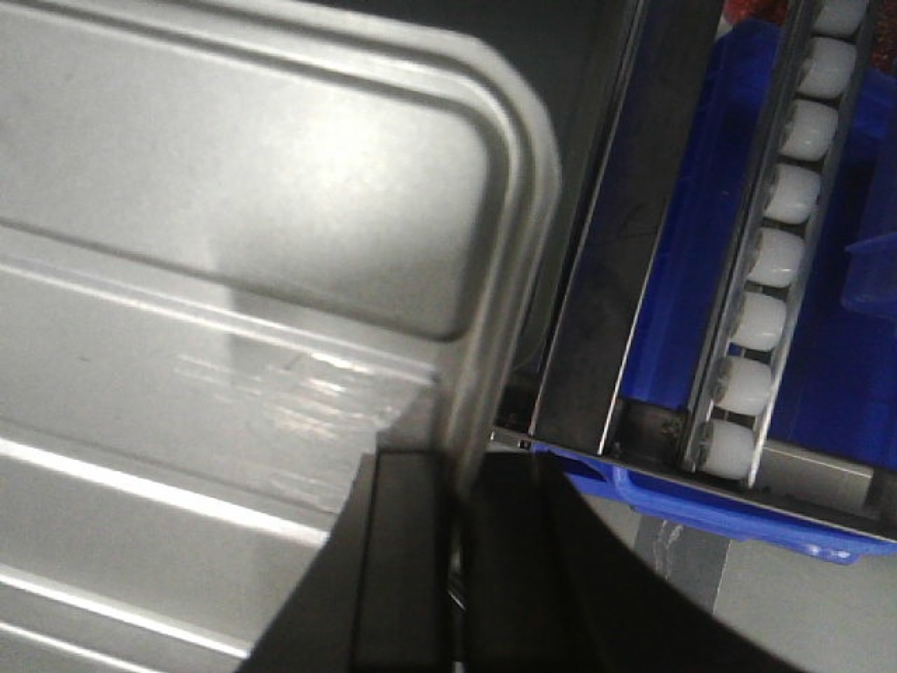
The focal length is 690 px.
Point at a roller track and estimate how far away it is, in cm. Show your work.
Location: (778, 239)
Edges: (736, 224), (815, 245)
Apparent span = √((815 - 736)² + (245 - 224)²) = 82 px
Real span ≈ 4.4 cm
Distance from the camera = focal length × real span / apparent span = 690 × 4.4 / 82 = 37.0 cm
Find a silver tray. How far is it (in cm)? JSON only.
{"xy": [240, 239], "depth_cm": 11.9}
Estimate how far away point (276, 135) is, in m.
0.115
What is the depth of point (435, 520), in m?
0.091
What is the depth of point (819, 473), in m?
0.379
